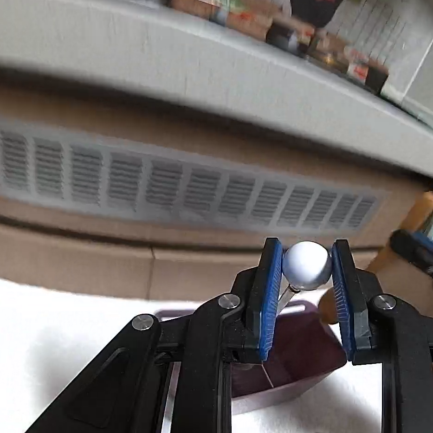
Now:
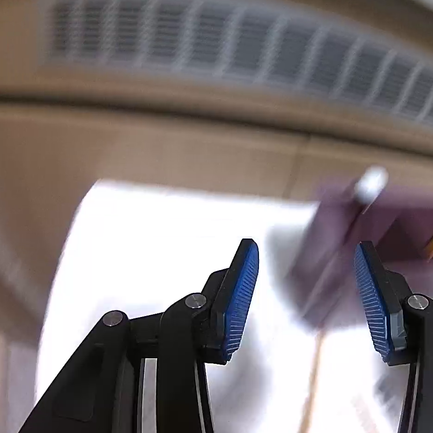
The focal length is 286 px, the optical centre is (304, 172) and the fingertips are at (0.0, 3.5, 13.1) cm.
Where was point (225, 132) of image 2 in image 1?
[83, 246]
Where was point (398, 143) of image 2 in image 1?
[250, 245]
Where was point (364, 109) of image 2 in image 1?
[209, 222]
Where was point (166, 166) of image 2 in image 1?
[40, 270]
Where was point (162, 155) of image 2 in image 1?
[34, 262]
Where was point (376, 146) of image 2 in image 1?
[221, 250]
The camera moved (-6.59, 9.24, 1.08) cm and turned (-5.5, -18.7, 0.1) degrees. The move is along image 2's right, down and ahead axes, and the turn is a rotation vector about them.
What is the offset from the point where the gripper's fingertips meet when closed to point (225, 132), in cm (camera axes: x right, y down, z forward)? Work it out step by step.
Same point in image 1: (83, 246)
Lens distortion: too large to triangulate
Depth ≈ 28.2 cm
Right of the camera ≈ -8.1 cm
Down from the camera ≈ -4.0 cm
Offset = (right, down, depth) − fingertips = (-8.1, -4.0, 28.2) − (0.0, 3.5, 13.1) = (-8.1, -7.5, 15.1) cm
Between the fingers? no
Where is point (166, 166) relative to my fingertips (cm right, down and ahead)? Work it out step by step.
Same point in image 1: (40, 270)
Lens distortion: too large to triangulate
Depth ≈ 28.6 cm
Right of the camera ≈ -15.0 cm
Down from the camera ≈ -0.6 cm
Offset = (right, down, depth) − fingertips = (-15.0, -0.6, 28.6) − (0.0, 3.5, 13.1) = (-15.0, -4.1, 15.5) cm
Between the fingers? no
